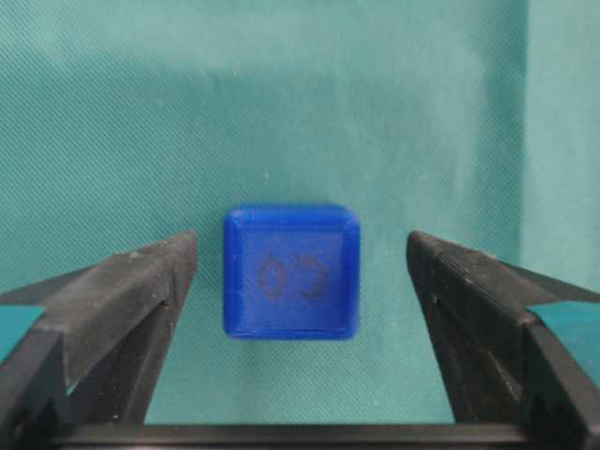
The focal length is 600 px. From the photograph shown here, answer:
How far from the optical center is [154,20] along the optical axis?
21.4 centimetres

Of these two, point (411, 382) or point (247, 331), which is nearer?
point (247, 331)

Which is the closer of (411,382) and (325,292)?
(325,292)

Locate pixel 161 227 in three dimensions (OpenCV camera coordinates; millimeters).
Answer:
(-47, 2, 218)

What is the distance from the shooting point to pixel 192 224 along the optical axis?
21.8 cm

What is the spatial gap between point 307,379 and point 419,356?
43 millimetres

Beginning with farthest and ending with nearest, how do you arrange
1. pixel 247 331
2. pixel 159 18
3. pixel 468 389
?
pixel 159 18, pixel 247 331, pixel 468 389

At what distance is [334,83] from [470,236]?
7.5 cm

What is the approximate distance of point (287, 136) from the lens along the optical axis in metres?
0.22

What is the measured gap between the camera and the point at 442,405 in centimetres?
22.2

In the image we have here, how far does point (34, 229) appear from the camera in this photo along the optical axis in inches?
8.50

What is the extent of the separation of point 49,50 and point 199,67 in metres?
0.05

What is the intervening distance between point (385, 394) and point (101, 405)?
0.411 ft

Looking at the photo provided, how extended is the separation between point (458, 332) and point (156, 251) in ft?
0.24

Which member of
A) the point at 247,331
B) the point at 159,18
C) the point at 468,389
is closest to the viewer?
the point at 468,389

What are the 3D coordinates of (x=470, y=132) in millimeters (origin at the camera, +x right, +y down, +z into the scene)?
(66, -33, 218)

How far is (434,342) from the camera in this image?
143 mm

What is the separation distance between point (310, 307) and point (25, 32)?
0.466ft

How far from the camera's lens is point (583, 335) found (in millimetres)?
92

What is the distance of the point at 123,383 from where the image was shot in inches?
5.05

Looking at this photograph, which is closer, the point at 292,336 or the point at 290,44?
the point at 292,336

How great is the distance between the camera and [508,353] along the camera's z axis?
104 mm

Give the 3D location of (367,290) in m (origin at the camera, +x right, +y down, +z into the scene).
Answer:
(0.029, 0.025, 0.220)
